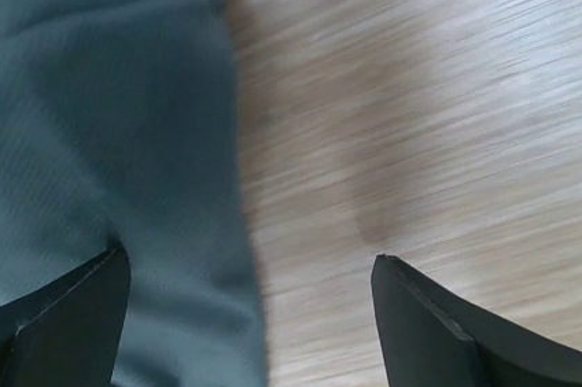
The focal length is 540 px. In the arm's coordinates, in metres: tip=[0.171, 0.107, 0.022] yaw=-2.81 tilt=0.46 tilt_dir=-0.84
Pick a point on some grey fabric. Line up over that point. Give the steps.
Grey fabric: pixel (37, 67)
Spot straight below the gripper: (254, 248)
Gap right in the image ≈ -0.044 m
Gap up in the image ≈ 0.057 m
Image right, in the arm's axes = (cos(yaw), sin(yaw)) = (cos(-2.81), sin(-2.81)) = (-0.946, -0.326)
Image up, in the arm's axes = (-sin(yaw), cos(yaw)) = (0.326, -0.946)
Move = gap right × image right + gap up × image up = -0.044 × (-0.946, -0.326) + 0.057 × (0.326, -0.946) = (0.060, -0.040) m
Target = tip + move = (0.171, 0.107) + (0.060, -0.040) = (0.231, 0.067) m
Length of the move = √(0.060² + (-0.040)²) = 0.072 m
Lined up before moving (within 0.02 m)? 0.072 ≥ 0.02, so no
